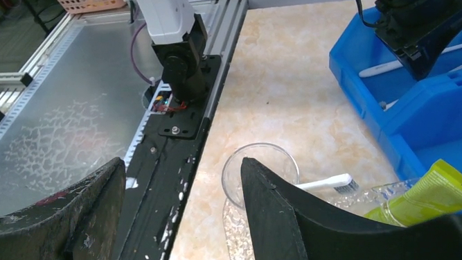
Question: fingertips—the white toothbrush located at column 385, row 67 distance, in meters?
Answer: 0.441 meters away.

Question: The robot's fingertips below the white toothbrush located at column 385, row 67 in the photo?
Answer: Yes.

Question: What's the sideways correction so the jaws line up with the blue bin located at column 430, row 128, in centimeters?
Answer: Close to 27.8 centimeters to the right.

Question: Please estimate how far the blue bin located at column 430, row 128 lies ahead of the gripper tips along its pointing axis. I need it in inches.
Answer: 5.2 inches forward.

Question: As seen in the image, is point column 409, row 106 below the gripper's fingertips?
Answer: No.

